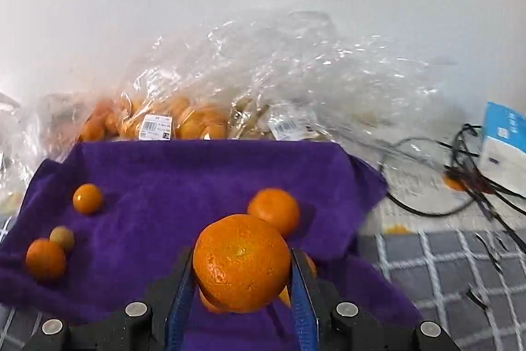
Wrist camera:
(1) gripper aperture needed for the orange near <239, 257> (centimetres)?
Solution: 4 centimetres.
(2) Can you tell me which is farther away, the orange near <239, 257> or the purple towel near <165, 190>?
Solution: The purple towel.
